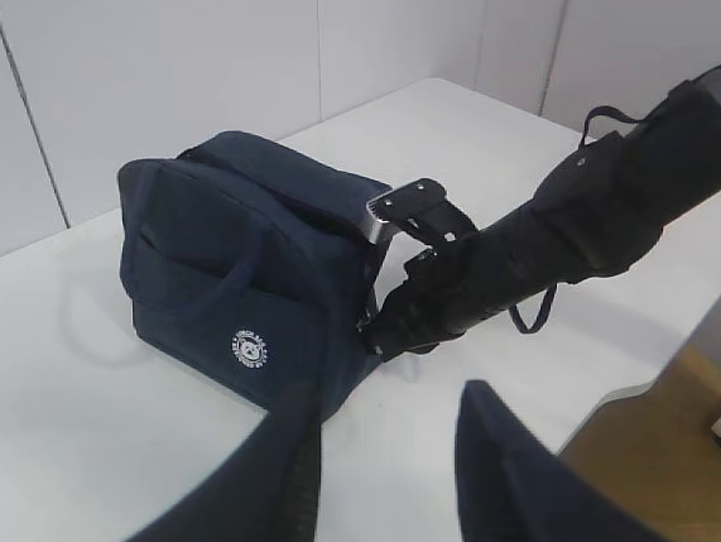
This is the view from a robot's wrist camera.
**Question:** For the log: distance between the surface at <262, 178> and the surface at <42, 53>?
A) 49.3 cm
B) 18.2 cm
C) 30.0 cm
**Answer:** C)

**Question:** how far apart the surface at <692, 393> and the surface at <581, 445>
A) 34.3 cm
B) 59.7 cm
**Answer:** A)

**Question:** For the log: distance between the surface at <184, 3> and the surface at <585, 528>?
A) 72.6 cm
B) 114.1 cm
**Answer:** A)

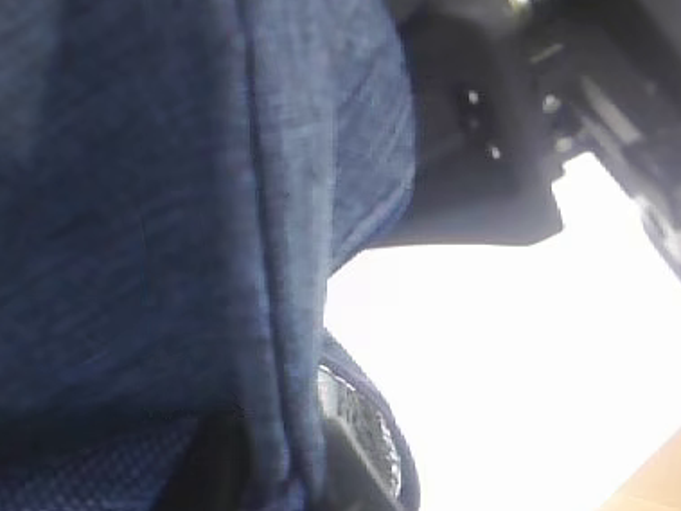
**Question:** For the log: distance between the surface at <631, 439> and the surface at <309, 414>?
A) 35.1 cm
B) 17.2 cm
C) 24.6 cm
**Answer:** A)

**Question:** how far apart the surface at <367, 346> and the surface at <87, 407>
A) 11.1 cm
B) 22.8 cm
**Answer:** B)

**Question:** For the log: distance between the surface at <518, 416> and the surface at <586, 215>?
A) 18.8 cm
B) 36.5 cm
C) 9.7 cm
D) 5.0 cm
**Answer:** C)

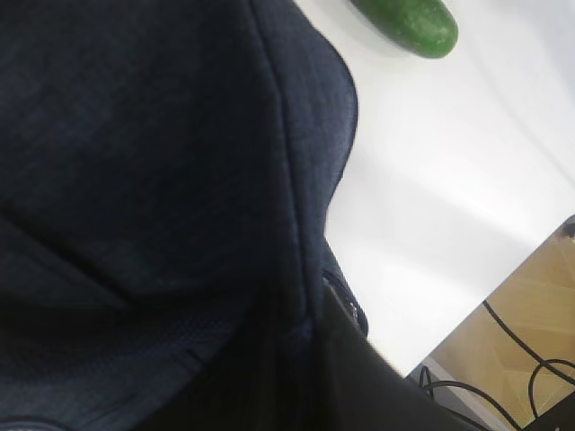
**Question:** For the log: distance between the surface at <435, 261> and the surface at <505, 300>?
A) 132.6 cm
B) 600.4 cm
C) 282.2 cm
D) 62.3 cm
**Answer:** A)

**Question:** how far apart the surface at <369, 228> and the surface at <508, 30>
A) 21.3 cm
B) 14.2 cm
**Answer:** A)

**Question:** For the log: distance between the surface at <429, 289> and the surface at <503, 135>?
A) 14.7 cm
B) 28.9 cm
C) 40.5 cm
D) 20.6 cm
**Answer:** A)

